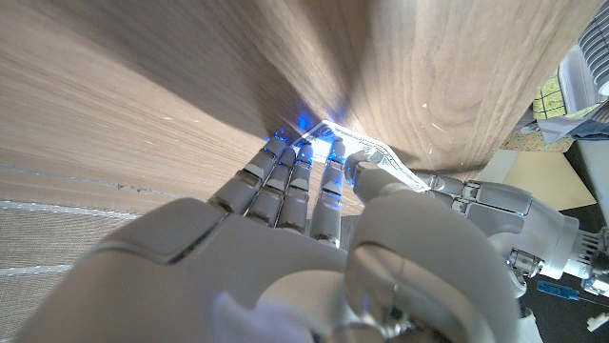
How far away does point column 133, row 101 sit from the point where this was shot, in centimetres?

13.1 centimeters

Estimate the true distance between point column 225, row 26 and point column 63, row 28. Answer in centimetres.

6.6 centimeters

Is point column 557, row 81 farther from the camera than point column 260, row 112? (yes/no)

yes

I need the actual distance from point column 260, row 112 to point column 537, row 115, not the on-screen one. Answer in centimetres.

143.5 centimeters

